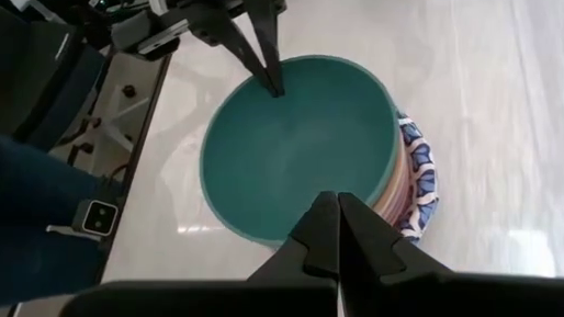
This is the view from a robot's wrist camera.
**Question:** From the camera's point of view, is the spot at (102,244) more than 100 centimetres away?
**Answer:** no

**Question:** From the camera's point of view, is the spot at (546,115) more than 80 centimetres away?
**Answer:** no

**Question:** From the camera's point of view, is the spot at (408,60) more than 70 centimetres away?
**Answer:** no

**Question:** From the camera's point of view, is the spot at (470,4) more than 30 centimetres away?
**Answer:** yes

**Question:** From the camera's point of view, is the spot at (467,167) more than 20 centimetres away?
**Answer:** yes

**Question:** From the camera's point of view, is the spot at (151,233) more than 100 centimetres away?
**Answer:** no

